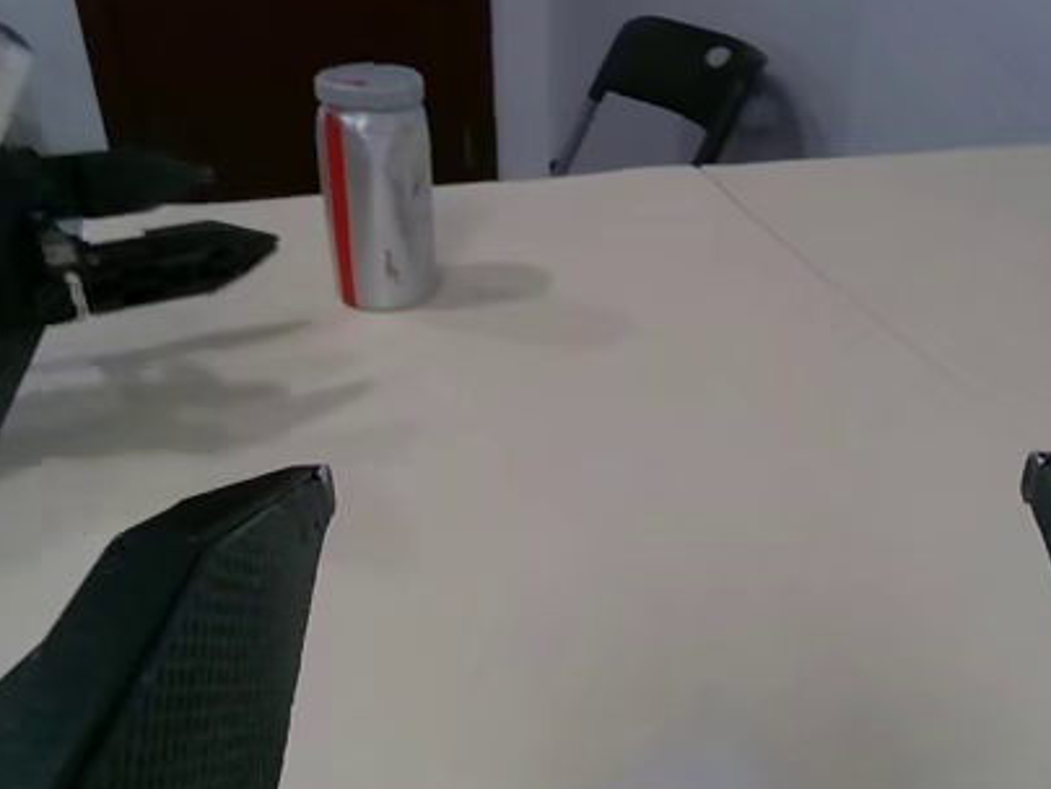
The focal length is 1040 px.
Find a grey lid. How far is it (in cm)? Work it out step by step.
Pixel: (359, 89)
Endpoints: (315, 86), (424, 86)
Span in the image = 424 − 315 = 109 px
Real span ≈ 5.0 cm
Distance from the camera = focal length × real span ÷ span in the image = 1040 × 5.0 ÷ 109 = 47.7 cm
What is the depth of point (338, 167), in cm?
48.8
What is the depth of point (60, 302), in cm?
39.0
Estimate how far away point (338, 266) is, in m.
0.523
